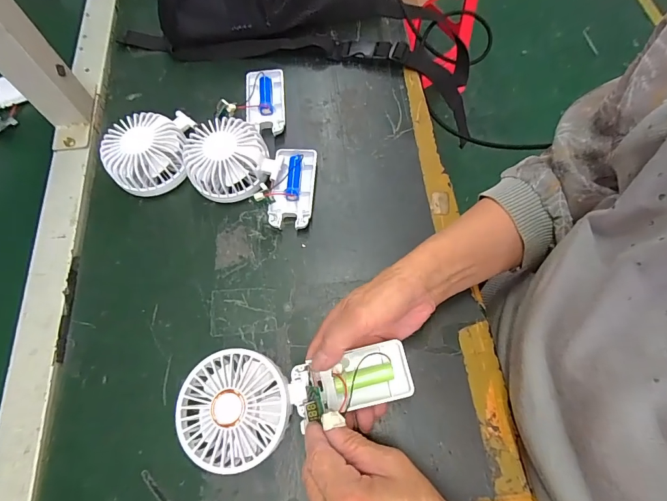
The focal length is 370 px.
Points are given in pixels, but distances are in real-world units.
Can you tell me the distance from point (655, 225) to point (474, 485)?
0.757 feet

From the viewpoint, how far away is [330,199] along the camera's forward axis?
402 mm

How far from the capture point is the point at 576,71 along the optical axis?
1411 mm

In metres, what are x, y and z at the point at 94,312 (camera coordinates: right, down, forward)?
(-0.233, 0.061, 0.365)

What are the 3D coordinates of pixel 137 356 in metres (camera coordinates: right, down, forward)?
(-0.183, 0.099, 0.349)

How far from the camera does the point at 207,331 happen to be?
13.98 inches

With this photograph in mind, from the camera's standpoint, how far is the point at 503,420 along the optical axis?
0.32 metres

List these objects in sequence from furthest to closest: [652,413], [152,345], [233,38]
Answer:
1. [233,38]
2. [152,345]
3. [652,413]

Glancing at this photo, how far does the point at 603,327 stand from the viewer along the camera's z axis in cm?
23.2

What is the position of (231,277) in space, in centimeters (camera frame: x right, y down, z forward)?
(-10.2, 2.7, 37.5)

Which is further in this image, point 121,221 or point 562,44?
point 562,44

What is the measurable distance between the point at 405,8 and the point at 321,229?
33.1cm

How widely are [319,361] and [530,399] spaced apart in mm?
160

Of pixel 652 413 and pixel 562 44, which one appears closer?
pixel 652 413

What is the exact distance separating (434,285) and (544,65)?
58.71 inches

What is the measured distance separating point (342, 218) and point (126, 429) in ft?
0.90

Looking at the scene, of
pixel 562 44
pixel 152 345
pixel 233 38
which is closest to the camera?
pixel 152 345

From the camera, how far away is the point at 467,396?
1.066ft

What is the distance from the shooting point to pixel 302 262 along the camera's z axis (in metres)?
0.38

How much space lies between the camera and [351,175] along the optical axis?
16.34 inches

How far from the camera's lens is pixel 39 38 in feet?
1.21

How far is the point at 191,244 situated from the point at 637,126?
0.38m

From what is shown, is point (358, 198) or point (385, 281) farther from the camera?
point (358, 198)
